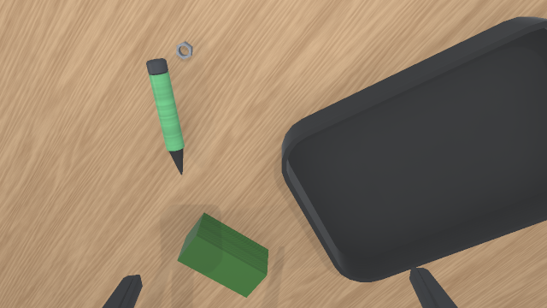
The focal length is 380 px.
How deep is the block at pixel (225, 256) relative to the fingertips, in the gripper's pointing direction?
14.6 cm.
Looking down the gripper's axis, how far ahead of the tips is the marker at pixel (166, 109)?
16.6 cm.
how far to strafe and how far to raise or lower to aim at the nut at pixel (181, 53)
Left: 6.0 cm, up: 2.9 cm.
